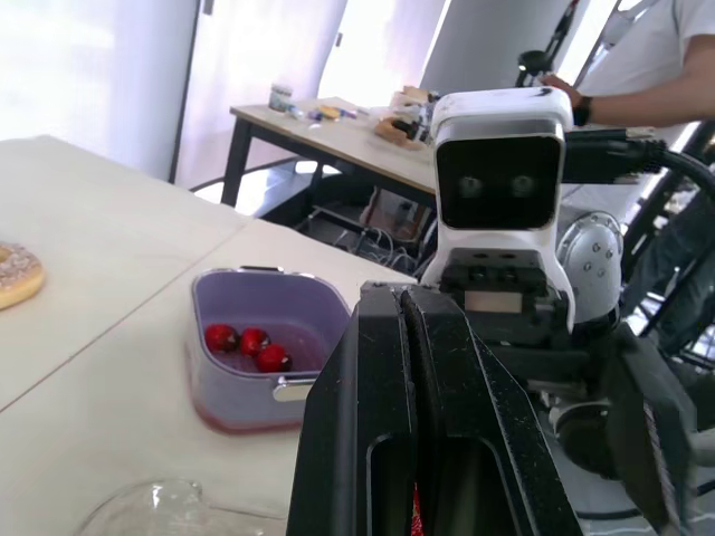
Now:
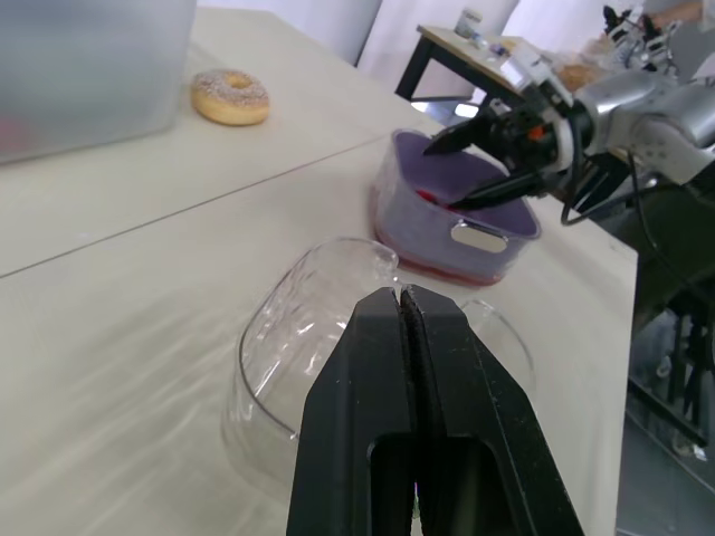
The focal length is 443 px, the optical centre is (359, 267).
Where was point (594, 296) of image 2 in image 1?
hidden
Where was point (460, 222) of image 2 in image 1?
[281, 382]
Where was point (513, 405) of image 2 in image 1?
on the gripper
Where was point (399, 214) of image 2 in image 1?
[211, 388]
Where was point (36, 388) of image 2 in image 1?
out of view
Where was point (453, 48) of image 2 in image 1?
[271, 125]
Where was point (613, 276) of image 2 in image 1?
hidden
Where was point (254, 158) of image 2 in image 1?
[28, 347]
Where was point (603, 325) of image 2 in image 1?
hidden
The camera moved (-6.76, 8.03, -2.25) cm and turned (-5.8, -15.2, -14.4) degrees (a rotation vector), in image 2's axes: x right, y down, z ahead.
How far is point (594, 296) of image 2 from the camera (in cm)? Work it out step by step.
Same point in image 1: hidden, so can't triangulate
Depth ≈ 51.6 cm
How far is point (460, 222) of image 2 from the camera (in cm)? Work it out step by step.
Same point in image 1: (281, 382)
Lens distortion: small
Without the rotation = (281, 382) rotated by (5.8, 15.2, 14.4) degrees = (379, 326)
Disparity in y = 326 − 222 = 104 px
Pixels from centre = 326 − 267 = 59 px
Depth = (focal length × move down − pixels from centre × move ahead) ÷ disparity = (443 × 8.03 − 59 × (-2.25)) ÷ 104 = (3557.29 − (-132.75)) ÷ 104 = 3690.04 ÷ 104 = 35.5 cm
